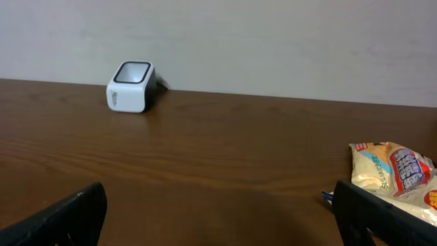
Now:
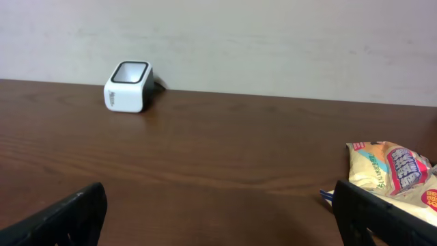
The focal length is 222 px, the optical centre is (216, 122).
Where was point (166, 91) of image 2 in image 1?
[168, 91]
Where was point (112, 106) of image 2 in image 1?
[114, 106]
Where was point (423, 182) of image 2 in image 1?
[425, 183]
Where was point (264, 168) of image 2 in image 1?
[266, 168]
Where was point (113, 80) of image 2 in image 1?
[115, 80]
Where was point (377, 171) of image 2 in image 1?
[380, 172]
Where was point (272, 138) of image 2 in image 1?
[274, 138]
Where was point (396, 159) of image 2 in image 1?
[399, 160]
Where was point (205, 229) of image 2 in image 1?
[207, 230]
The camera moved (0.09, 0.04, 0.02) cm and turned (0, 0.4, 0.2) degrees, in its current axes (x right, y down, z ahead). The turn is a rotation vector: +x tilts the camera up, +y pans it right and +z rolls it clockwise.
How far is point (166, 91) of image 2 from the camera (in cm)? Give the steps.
Same point in image 1: (168, 91)
Lens distortion: small
Without the rotation = (168, 91) rotated by (0, -0.4, -0.2) degrees = (166, 91)
Disparity in x = 166 − 166 = 0 px, too small to triangulate
Estimated depth ≈ 58.8 cm
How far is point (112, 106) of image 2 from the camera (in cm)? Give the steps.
Same point in image 1: (114, 106)
Lens distortion: small
Without the rotation = (114, 106) rotated by (0, -0.4, -0.2) degrees = (112, 106)
Disparity in x = 112 − 112 = 0 px, too small to triangulate
Estimated depth ≈ 47.3 cm
